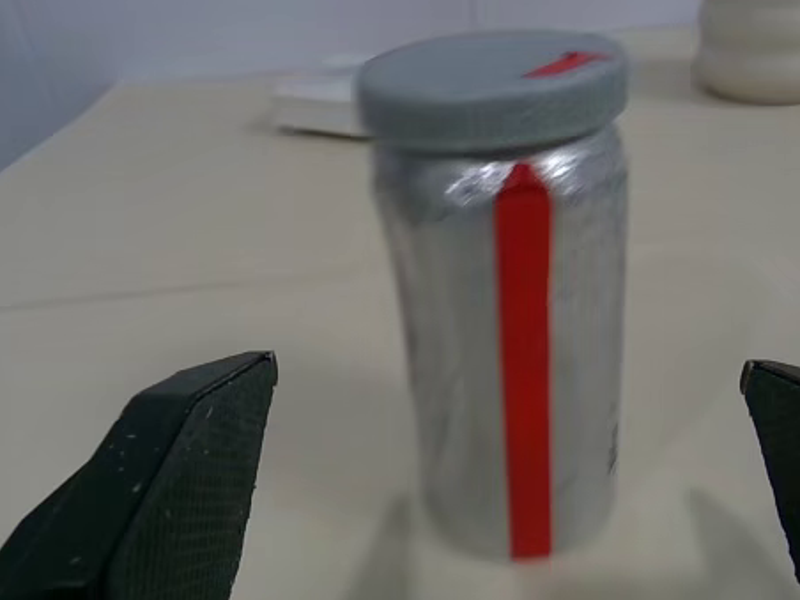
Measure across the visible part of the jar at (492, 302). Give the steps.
Actual size ≈ 11.7 cm
Opposite edges: (492, 34), (492, 556)
Size in the image = 556 − 34 = 522 px
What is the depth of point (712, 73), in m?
0.465
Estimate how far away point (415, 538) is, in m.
0.175
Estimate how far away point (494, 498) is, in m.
0.158
